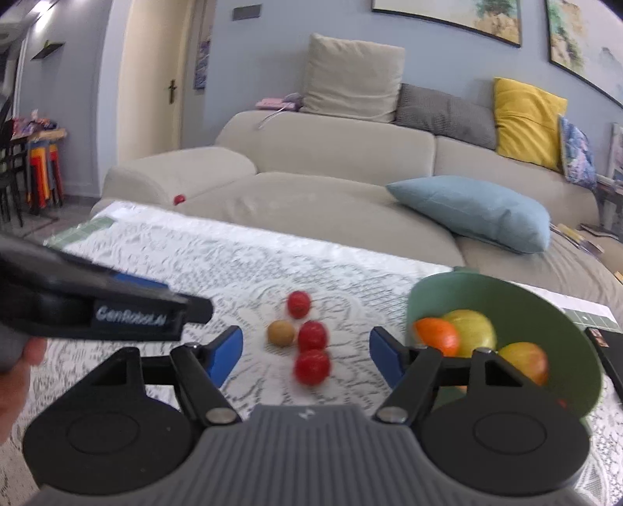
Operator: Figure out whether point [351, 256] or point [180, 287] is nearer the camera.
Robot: point [180, 287]
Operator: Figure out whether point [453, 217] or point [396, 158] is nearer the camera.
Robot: point [453, 217]
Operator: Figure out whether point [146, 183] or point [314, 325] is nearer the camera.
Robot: point [314, 325]
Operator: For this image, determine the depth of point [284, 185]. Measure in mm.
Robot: 853 mm
